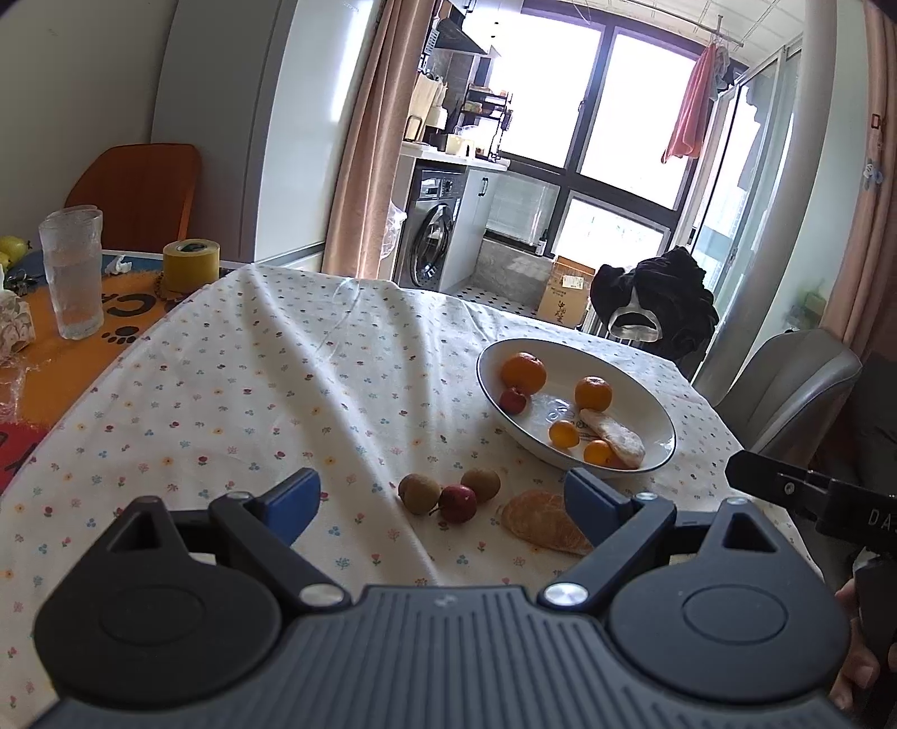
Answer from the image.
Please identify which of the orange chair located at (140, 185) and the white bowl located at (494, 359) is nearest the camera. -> the white bowl
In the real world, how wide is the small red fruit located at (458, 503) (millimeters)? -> 25 millimeters
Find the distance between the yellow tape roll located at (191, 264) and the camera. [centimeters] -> 44.3 centimeters
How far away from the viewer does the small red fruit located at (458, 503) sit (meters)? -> 0.262 meters
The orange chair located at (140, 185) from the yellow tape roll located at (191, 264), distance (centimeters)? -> 71.6 centimeters
